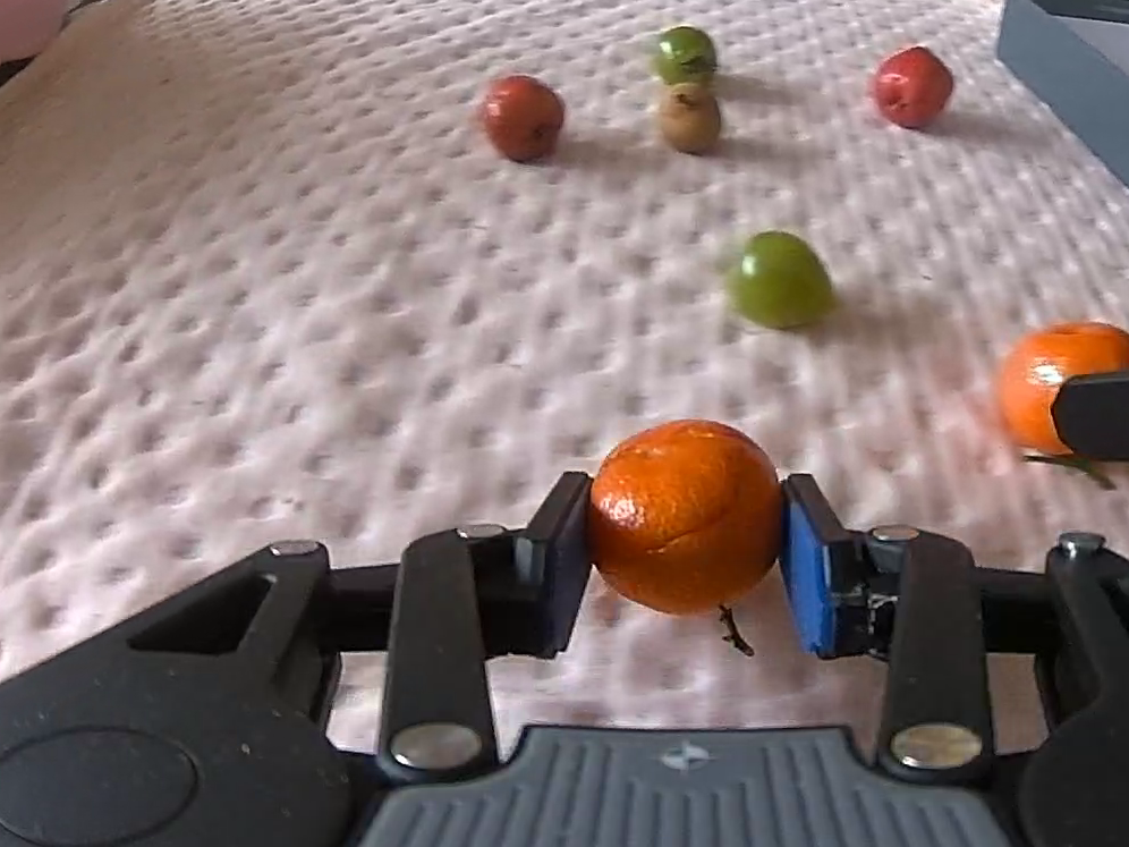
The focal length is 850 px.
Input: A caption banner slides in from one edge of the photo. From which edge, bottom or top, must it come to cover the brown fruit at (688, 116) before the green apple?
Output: top
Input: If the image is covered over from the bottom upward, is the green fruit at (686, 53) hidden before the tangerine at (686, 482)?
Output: no
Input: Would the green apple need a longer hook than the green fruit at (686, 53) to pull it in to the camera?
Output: no
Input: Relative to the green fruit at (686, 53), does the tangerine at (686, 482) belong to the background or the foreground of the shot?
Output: the foreground
